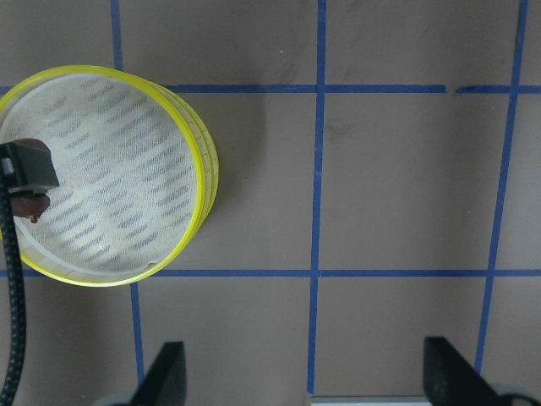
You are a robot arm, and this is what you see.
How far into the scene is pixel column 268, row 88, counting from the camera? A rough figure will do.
48 cm
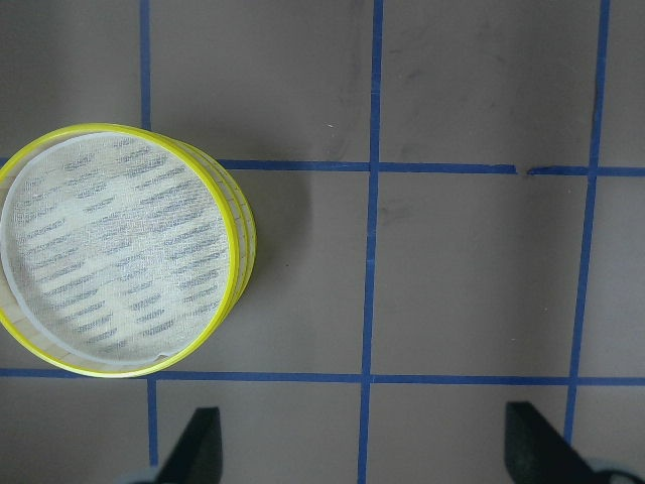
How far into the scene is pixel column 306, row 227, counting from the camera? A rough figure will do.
51 cm
